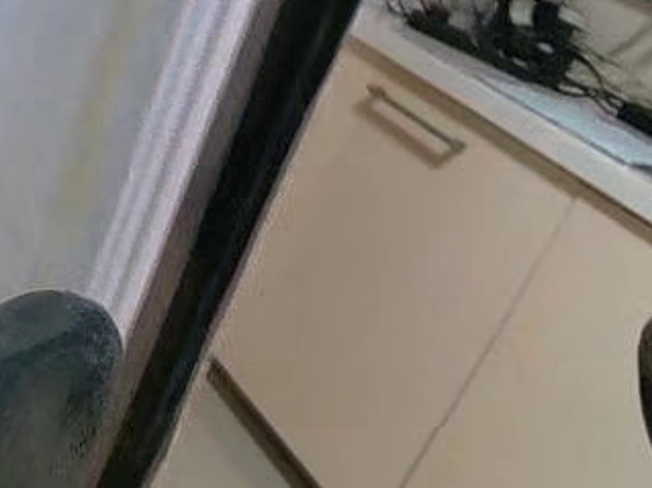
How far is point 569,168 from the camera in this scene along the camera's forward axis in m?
0.939

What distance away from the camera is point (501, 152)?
97.3 centimetres

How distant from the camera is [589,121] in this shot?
101.7 cm

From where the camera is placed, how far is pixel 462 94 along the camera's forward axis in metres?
0.992

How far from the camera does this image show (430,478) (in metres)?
1.004

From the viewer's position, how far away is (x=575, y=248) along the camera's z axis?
93.7cm

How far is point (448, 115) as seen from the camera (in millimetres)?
1002
